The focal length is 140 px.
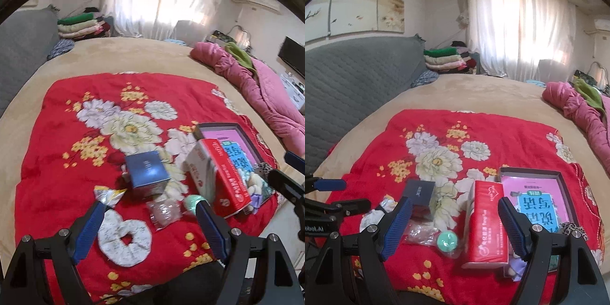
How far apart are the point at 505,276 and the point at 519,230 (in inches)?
8.62

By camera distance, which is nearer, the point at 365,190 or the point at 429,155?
the point at 365,190

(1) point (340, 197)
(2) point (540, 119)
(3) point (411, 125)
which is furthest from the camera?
(2) point (540, 119)

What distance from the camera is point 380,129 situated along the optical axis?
64.4 centimetres

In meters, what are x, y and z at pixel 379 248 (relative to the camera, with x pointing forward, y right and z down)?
(0.060, -0.044, 0.053)

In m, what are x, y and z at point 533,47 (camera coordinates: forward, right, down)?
(1.866, 1.399, -1.966)

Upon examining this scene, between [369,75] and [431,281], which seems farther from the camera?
[369,75]

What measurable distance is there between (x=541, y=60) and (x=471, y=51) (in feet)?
4.479

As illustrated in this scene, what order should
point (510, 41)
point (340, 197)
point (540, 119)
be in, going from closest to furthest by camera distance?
point (340, 197)
point (540, 119)
point (510, 41)

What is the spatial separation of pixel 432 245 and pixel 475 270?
108 millimetres

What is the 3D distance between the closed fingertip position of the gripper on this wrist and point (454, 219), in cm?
22.8

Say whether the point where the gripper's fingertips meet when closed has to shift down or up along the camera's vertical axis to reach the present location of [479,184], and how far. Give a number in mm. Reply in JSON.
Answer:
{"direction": "down", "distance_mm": 24}

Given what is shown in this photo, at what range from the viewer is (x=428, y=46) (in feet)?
6.416

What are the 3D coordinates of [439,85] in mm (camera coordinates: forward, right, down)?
(1243, -165, -627)

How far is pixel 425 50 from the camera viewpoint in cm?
156.5

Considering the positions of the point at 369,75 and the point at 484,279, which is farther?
the point at 369,75

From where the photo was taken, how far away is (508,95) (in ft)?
3.446

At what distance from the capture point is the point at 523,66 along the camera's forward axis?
2166 mm

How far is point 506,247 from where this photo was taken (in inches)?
7.84

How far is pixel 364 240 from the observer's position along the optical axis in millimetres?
60

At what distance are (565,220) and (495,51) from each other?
8.909ft

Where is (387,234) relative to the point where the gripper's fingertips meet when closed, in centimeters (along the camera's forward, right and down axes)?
(-5.7, -4.2, 0.5)

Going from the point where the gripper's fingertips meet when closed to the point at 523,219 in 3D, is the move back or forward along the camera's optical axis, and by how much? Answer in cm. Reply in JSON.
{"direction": "back", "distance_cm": 4.3}

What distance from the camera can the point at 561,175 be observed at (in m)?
0.377

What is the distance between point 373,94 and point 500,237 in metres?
1.055

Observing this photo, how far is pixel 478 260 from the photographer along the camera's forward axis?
179 millimetres

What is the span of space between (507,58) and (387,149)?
8.544 ft
